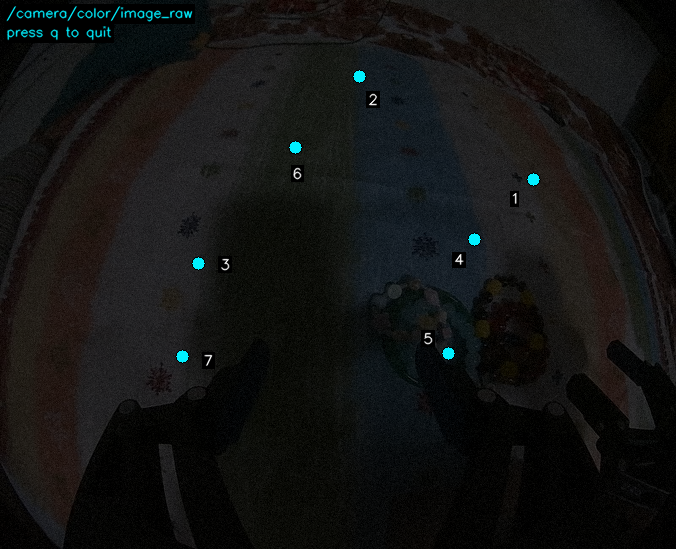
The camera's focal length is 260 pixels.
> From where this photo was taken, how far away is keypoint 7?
14.1 cm
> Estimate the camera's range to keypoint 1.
26.4 cm
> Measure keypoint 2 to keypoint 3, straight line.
34.0 cm
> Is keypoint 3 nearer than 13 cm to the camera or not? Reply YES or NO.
NO
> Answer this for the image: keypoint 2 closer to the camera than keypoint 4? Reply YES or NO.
NO
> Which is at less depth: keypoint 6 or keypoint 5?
keypoint 5
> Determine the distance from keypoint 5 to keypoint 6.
22.0 cm
